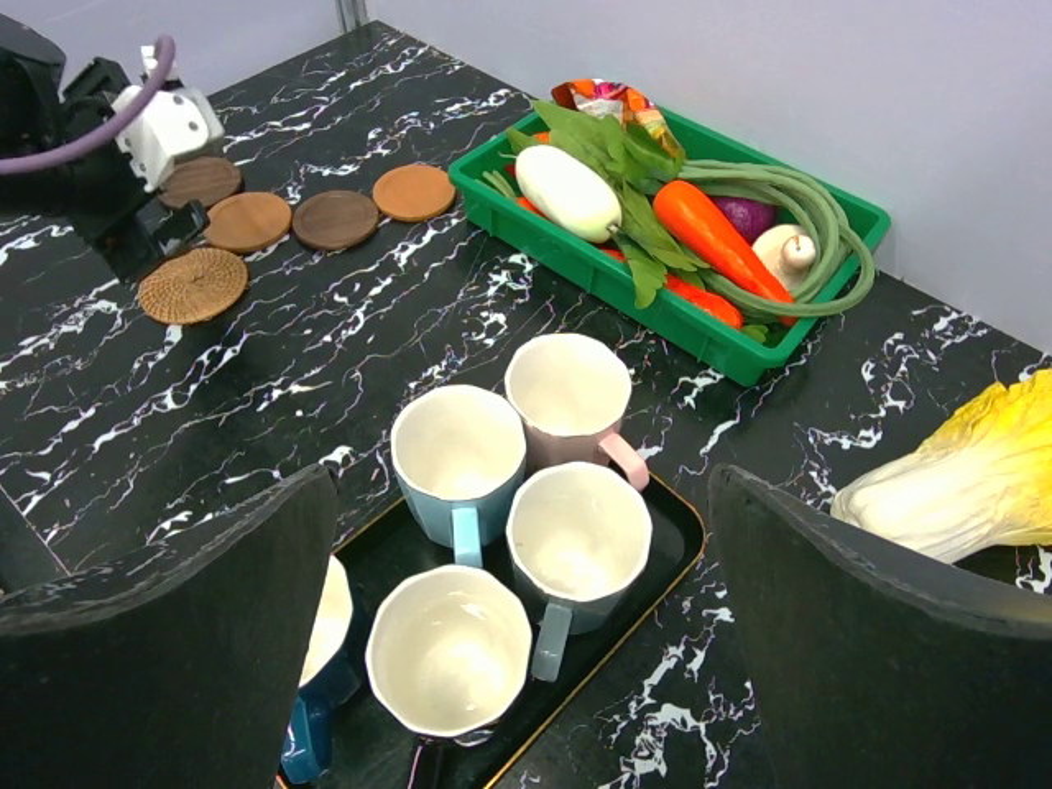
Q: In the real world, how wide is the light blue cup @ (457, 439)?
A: approximately 7.9cm
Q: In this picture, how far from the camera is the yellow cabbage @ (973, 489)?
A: approximately 43.1cm
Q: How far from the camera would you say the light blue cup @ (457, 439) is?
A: approximately 42.0cm
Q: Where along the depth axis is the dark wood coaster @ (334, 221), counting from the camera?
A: approximately 67.1cm
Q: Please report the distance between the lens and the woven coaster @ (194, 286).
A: approximately 61.3cm
